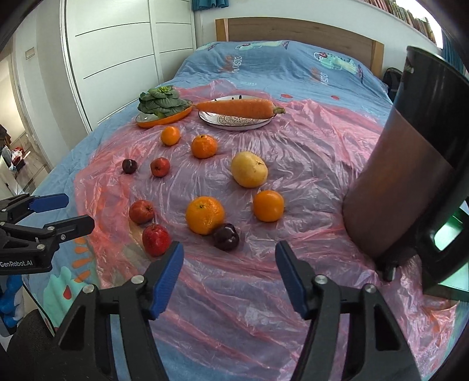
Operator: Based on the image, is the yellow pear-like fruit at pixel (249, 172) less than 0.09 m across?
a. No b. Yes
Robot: b.
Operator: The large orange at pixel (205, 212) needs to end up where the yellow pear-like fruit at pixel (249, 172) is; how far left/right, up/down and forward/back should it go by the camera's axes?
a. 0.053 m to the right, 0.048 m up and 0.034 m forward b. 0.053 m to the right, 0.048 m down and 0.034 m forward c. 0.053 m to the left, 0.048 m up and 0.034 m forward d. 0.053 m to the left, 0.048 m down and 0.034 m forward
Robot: a.
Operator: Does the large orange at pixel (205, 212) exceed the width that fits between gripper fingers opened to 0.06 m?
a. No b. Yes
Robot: a.
